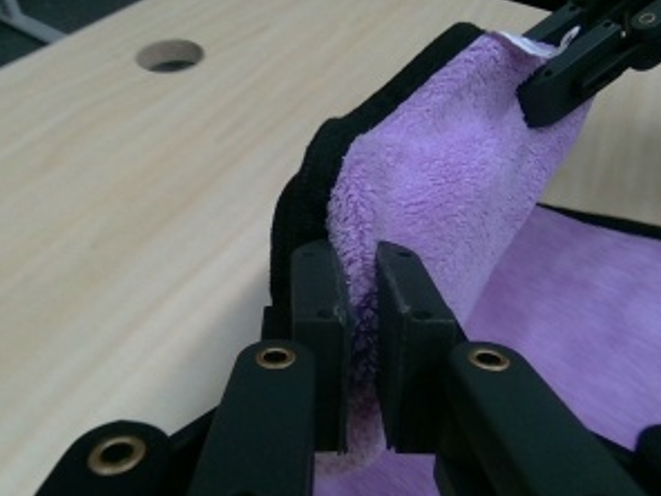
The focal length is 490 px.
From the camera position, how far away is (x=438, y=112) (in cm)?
15.3

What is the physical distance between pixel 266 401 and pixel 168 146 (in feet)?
0.85

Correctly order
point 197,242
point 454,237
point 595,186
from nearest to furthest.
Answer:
point 454,237 < point 197,242 < point 595,186

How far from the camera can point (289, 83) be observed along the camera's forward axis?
343 millimetres

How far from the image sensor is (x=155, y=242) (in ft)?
0.79

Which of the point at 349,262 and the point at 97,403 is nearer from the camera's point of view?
the point at 349,262

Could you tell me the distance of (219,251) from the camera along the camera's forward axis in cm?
23.9

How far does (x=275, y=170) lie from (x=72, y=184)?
0.374 feet

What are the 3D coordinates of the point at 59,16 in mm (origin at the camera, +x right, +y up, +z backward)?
(-1063, 905, -1823)

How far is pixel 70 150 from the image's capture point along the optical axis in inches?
11.03

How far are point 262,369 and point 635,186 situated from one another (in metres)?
0.30

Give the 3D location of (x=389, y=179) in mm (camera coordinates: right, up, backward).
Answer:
(14, 17, -121)

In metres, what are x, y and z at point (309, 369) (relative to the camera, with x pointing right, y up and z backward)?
(-0.003, -0.017, -0.069)

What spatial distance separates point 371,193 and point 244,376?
5.9 cm

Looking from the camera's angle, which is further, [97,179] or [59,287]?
[97,179]

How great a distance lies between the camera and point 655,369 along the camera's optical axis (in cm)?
20.5

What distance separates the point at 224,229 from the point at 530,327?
15.2 cm

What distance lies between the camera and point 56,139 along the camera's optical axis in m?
0.29

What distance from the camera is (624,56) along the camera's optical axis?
7.11 inches

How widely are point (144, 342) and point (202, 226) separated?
0.230 ft

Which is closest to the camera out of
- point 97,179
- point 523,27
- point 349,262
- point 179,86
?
point 349,262

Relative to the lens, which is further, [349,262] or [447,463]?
[349,262]

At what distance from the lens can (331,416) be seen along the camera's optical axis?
8.1cm
